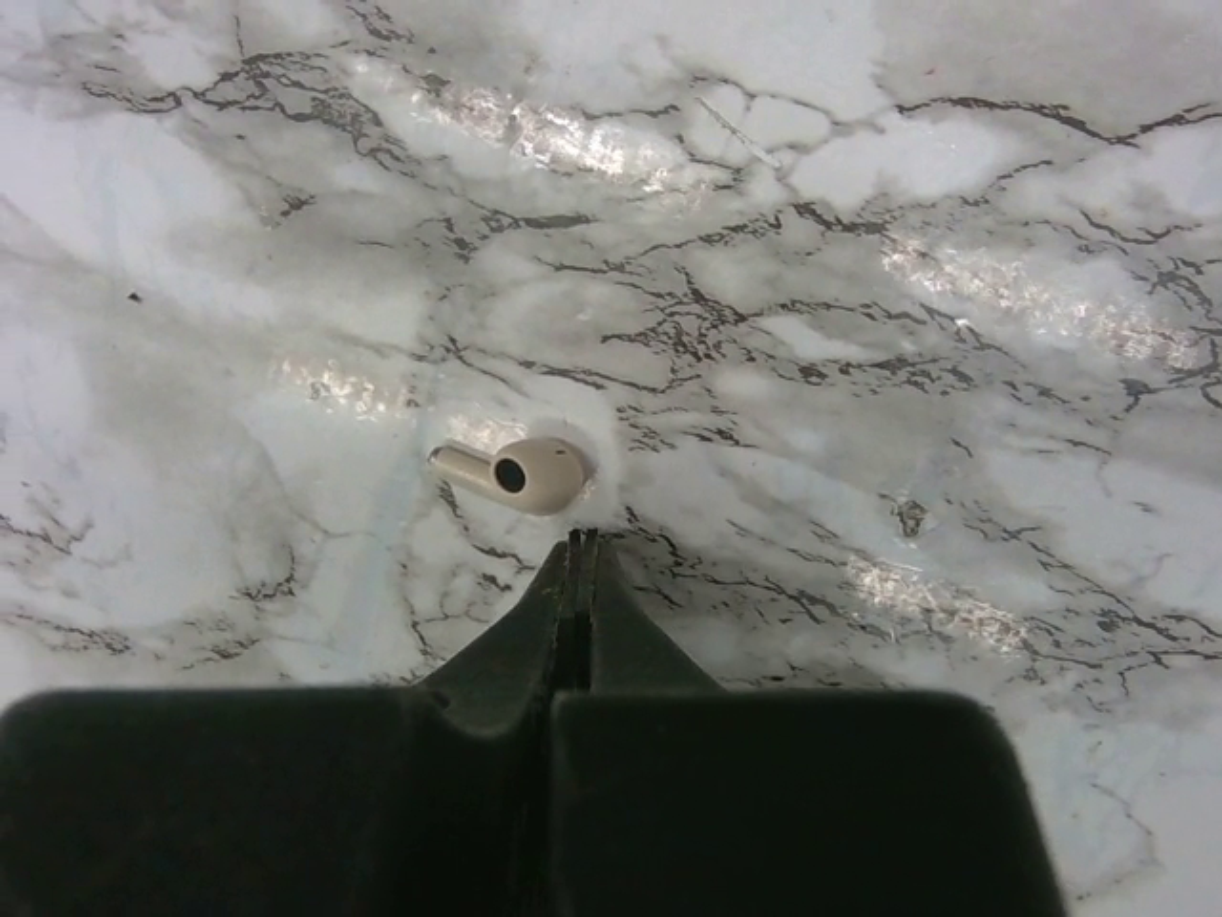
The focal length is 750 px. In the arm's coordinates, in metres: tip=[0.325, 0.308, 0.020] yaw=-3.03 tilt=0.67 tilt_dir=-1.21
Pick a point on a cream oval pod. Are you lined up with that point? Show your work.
Cream oval pod: pixel (537, 476)
Where the gripper would land if lowered vertically: (590, 553)
Error right in the picture ≈ -0.008 m
Error up in the picture ≈ 0.018 m
Picture right, in the arm's axes = (cos(yaw), sin(yaw)) = (cos(-3.03), sin(-3.03)) = (-0.994, -0.111)
Picture up, in the arm's axes = (-sin(yaw), cos(yaw)) = (0.111, -0.994)
Move = error right · picture right + error up · picture up = -0.008 · (-0.994, -0.111) + 0.018 · (0.111, -0.994) = (0.010, -0.017) m
New position = tip + move = (0.325, 0.308) + (0.010, -0.017) = (0.335, 0.291) m
Distance to move = √(0.010² + (-0.017)²) = 0.01972 m
Lined up (within 0.02 m)? 0.01972 < 0.02, so yes
